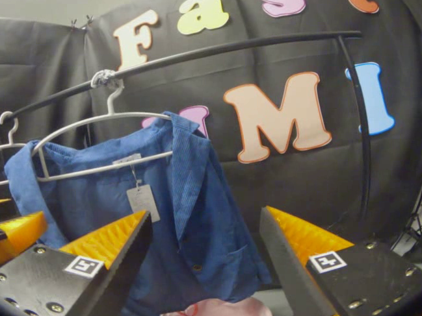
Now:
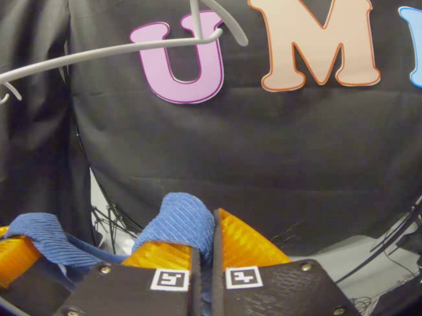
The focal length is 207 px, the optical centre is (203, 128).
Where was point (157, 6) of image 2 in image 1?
[160, 99]
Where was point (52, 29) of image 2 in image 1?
[78, 107]
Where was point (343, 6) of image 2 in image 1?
[294, 86]
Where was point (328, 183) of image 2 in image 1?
hidden
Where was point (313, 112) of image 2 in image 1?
[281, 173]
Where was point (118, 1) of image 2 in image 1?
[131, 91]
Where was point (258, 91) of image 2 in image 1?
[237, 164]
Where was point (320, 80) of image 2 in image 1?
[281, 150]
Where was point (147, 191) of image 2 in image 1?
hidden
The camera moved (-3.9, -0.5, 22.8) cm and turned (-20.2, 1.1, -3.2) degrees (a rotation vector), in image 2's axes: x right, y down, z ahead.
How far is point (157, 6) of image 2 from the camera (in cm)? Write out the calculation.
In image 1: (160, 99)
Lens distortion: too large to triangulate
Depth by eye ~ 52.3 cm
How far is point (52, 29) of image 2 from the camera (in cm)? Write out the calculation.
In image 1: (78, 107)
Lens distortion: too large to triangulate
Depth by eye ~ 55.0 cm
